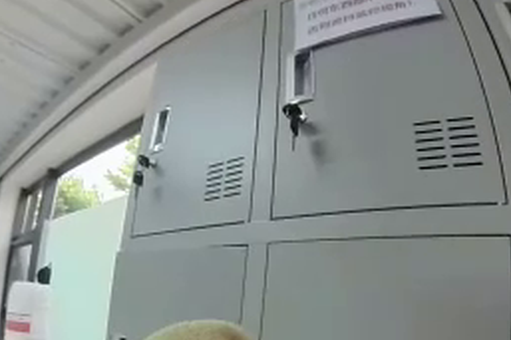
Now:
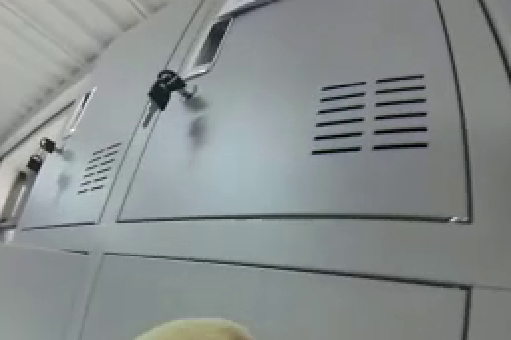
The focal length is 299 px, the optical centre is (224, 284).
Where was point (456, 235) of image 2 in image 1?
[501, 210]
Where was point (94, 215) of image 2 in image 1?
[240, 216]
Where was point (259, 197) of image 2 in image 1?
[391, 196]
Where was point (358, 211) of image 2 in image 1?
[452, 202]
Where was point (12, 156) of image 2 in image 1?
[13, 174]
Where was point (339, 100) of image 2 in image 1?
[426, 133]
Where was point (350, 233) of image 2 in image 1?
[451, 214]
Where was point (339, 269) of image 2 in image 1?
[449, 233]
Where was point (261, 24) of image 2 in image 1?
[340, 60]
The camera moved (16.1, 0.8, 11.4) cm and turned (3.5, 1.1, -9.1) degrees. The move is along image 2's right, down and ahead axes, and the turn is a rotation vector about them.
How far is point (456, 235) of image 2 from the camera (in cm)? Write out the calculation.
In image 1: (501, 210)
Lens distortion: too large to triangulate
Estimated depth ≈ 11.4 cm
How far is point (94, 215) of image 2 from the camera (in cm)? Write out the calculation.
In image 1: (240, 216)
Lens distortion: too large to triangulate
Estimated depth ≈ 29.5 cm
